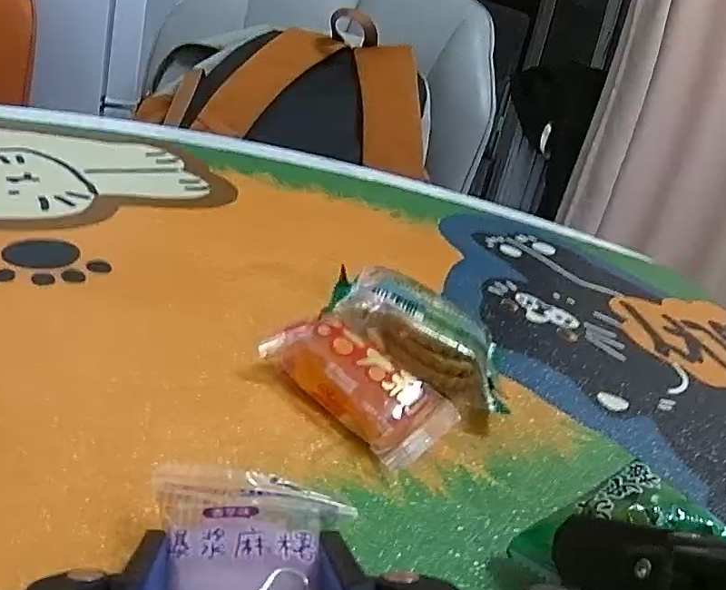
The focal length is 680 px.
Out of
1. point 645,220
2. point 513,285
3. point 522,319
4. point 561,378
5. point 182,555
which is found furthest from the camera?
point 645,220

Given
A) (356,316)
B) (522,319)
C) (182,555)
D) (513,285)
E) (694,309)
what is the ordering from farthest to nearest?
1. (694,309)
2. (513,285)
3. (522,319)
4. (356,316)
5. (182,555)

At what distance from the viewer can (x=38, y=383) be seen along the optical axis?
212 mm

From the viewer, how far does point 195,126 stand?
2.401 ft

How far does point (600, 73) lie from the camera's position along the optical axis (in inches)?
66.03

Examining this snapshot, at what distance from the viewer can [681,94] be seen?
1.486 meters

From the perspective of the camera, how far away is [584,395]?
0.304 meters

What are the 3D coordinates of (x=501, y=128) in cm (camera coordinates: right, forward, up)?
(39.6, 184.3, 47.0)

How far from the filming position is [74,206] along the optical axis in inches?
13.36

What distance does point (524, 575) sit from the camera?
0.195 metres

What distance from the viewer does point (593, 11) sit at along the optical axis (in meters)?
2.512

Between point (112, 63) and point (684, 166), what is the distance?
1342mm

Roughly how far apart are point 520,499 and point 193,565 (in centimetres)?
13.4

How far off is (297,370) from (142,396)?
0.056m

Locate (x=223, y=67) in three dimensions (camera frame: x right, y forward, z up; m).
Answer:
(-0.160, 0.786, 0.282)

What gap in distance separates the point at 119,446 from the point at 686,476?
0.774ft

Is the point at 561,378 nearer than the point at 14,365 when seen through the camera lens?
No

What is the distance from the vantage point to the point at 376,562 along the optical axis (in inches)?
7.30

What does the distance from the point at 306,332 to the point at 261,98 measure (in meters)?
0.573

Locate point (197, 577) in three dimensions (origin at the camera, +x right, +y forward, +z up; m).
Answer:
(-0.034, 0.129, -0.059)

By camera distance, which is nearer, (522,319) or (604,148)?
(522,319)

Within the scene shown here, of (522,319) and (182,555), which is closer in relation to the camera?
(182,555)

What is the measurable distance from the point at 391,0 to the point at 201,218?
65.0 centimetres
